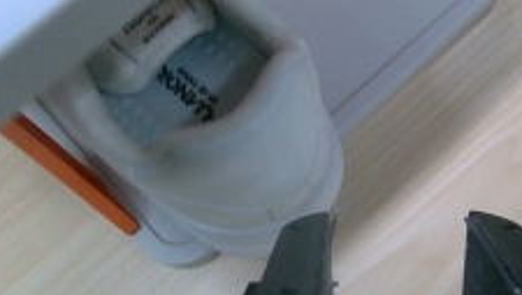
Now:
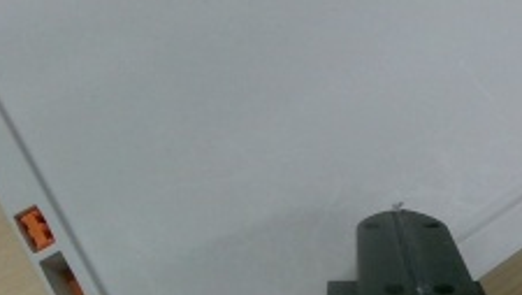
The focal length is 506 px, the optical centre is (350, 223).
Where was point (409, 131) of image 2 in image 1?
out of view
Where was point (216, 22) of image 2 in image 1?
out of view
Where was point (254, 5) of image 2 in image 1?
out of view
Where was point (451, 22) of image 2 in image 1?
out of view
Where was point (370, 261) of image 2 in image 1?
on the gripper
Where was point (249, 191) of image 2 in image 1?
out of view
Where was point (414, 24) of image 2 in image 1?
out of view
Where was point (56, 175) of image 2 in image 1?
out of view
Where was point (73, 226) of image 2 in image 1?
out of view
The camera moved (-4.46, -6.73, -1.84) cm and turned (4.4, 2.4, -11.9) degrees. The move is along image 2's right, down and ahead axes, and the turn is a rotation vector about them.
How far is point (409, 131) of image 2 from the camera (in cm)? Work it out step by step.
In image 1: out of view, so can't triangulate
Depth ≈ 13.3 cm
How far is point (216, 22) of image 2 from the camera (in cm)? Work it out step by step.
In image 1: out of view, so can't triangulate
Depth ≈ 13.6 cm
